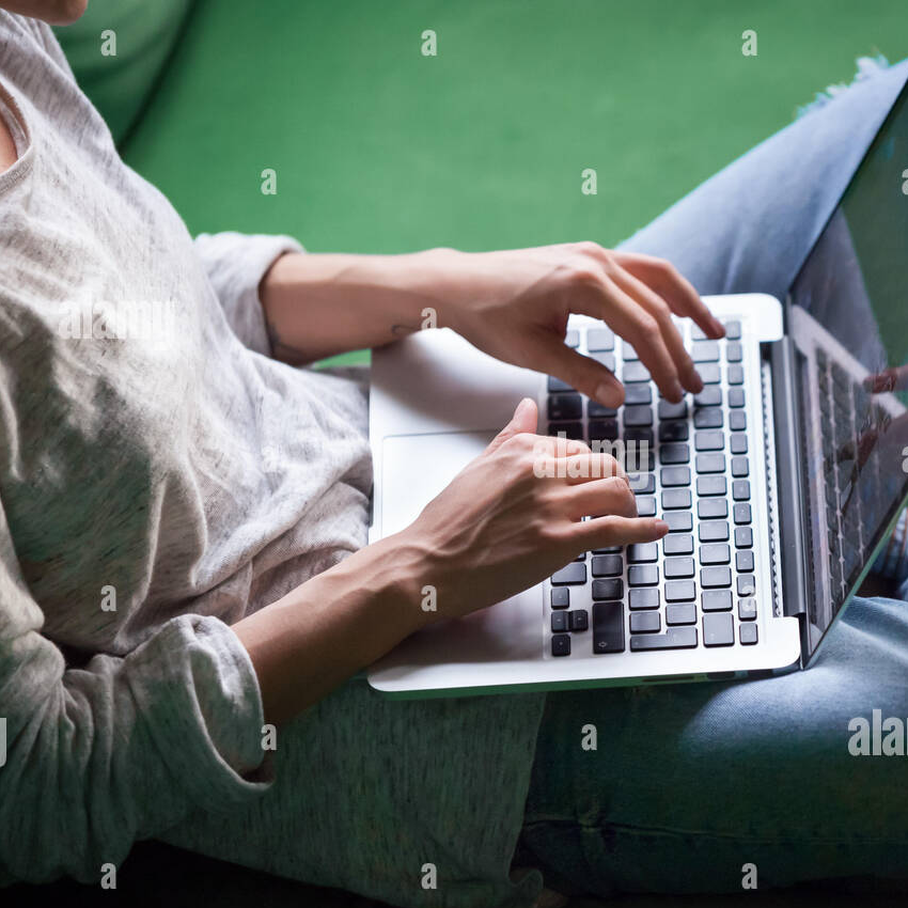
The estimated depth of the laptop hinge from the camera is 112.1 cm.
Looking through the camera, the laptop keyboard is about 111.4 cm away.
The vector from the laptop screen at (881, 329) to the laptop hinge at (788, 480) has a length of 10.9 cm.
